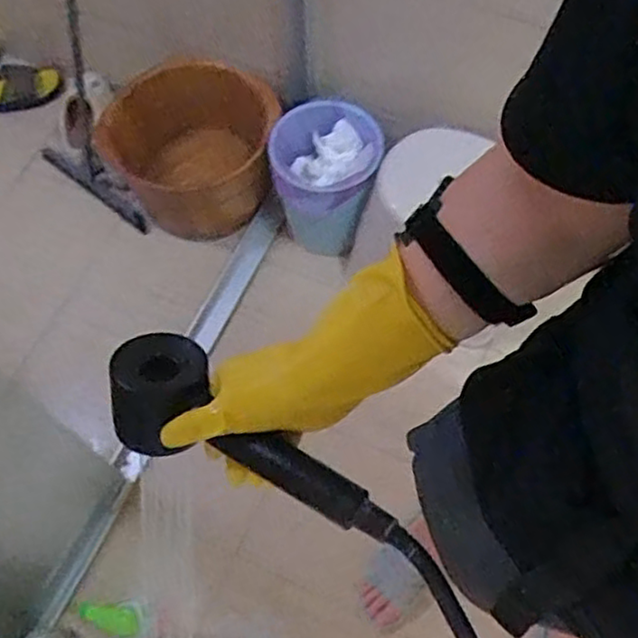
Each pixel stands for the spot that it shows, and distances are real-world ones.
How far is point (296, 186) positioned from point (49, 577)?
878mm

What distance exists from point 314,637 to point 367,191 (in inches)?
33.78

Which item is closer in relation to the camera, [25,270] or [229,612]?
[229,612]

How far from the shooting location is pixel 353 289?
45.2 centimetres

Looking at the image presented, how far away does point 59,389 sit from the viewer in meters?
1.475

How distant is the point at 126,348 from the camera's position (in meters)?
0.579

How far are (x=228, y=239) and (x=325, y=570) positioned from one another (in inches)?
31.69

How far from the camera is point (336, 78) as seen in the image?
1.393 meters

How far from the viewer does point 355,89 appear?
142.9 centimetres

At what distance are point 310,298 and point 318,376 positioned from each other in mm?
1099

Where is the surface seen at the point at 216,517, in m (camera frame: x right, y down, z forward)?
(-0.202, 0.390, 1.344)

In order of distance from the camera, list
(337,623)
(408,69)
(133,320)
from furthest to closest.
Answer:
(133,320) > (408,69) > (337,623)

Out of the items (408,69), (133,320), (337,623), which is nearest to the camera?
(337,623)

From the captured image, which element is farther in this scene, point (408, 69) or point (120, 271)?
point (120, 271)

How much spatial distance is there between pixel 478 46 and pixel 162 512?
3.785 feet

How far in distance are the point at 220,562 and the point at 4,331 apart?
686 mm

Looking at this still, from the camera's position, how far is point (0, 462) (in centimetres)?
148.1

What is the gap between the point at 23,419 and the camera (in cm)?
146.9

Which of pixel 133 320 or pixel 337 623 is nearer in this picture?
pixel 337 623

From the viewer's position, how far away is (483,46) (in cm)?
144.6

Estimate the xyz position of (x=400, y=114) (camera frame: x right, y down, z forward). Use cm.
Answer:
(17.8, -44.5, 148.5)

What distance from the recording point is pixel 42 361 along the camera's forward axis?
1501 millimetres

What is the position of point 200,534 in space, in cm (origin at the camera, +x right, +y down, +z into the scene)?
(-23.1, 41.9, 132.8)
